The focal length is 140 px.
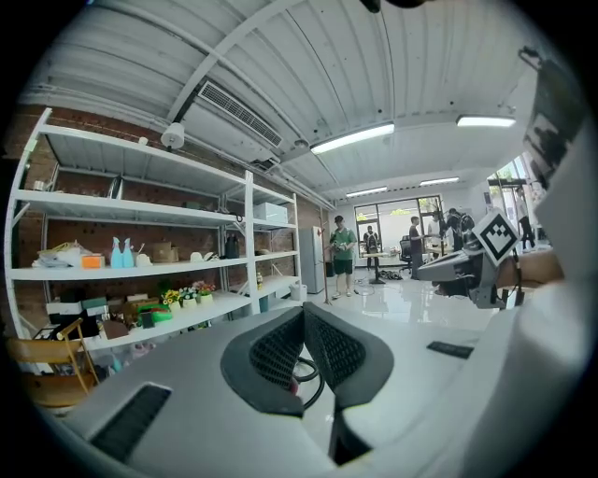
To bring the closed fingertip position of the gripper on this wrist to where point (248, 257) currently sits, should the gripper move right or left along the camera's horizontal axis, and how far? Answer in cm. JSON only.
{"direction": "left", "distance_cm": 54.5}

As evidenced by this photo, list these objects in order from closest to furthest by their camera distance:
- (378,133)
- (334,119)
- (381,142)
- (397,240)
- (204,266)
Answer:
(204,266) → (378,133) → (334,119) → (381,142) → (397,240)

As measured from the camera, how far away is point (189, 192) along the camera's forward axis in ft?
4.58

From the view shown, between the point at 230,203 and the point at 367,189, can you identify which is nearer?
the point at 230,203

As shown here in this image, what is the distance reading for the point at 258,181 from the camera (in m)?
2.45

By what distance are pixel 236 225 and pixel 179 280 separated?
0.91 m

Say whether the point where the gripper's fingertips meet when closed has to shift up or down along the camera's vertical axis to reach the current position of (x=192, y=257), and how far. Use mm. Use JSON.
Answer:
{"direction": "down", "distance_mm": 106}

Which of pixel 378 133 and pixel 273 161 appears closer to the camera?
pixel 378 133

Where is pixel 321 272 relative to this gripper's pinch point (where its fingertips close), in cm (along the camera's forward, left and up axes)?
(309.0, -48.1, -72.7)

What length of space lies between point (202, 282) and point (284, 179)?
2314 mm

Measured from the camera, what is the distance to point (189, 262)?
93.1 cm

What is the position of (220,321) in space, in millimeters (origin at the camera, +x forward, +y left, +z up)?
(1550, 1058, -1093)

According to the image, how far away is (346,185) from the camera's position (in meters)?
3.69

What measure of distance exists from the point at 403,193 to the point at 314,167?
3954 mm

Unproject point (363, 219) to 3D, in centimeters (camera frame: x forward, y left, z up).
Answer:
(542.1, -255.9, 76.1)

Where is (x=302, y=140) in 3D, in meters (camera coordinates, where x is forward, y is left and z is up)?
(1.621, -0.019, 1.278)

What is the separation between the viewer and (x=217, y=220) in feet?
4.03

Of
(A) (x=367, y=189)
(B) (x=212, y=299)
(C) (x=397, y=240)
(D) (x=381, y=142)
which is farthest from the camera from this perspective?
(C) (x=397, y=240)

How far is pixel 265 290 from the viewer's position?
159.6 centimetres

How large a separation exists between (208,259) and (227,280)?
28.70 inches

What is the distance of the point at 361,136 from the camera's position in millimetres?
1511

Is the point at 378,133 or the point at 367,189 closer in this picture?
the point at 378,133

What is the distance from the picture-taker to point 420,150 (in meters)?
2.13

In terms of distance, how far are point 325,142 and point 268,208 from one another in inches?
46.56

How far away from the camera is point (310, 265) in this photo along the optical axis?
3.00m

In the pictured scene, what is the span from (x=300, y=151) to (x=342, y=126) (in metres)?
0.80

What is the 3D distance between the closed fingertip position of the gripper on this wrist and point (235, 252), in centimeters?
135.3
